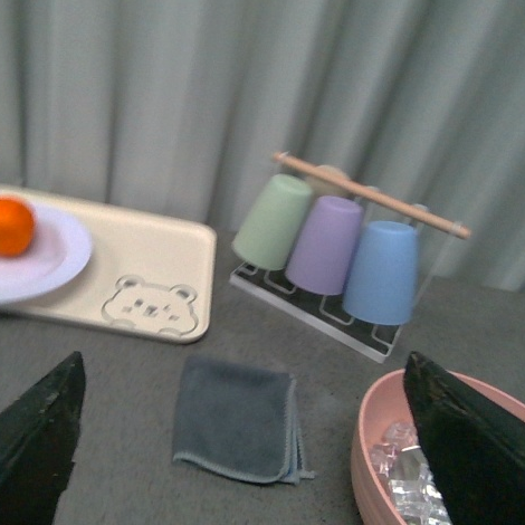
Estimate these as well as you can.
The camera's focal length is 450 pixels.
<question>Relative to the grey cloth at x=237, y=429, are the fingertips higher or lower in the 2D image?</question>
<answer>The fingertips are higher in the 2D image.</answer>
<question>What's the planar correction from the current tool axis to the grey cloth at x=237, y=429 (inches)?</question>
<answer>Go 1.1 in to the right and 11.2 in down.</answer>
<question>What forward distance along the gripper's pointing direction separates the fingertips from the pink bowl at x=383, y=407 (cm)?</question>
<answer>21.0 cm ahead.</answer>
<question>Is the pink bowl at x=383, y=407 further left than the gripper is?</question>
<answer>no</answer>
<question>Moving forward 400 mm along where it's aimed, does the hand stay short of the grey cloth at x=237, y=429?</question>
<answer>no</answer>
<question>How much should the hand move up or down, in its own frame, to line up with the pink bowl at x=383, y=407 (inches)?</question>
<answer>The up/down move of the end effector in its own frame that lines it up with the pink bowl at x=383, y=407 is 9.8 in down.</answer>
